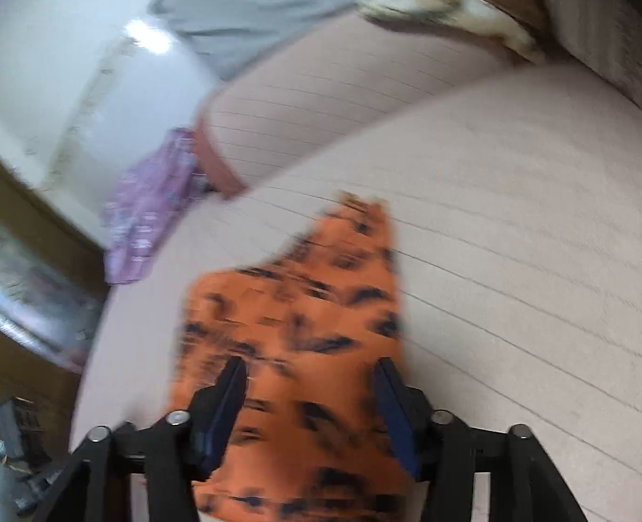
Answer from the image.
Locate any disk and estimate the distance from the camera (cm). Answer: I can't see the disk here.
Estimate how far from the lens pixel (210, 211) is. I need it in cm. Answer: Pixel (210, 211) lies at roughly 63.9 cm from the camera.
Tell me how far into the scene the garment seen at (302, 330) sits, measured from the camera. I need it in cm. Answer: The camera sees the garment seen at (302, 330) at a depth of 20.1 cm.
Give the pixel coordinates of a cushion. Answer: (534, 284)
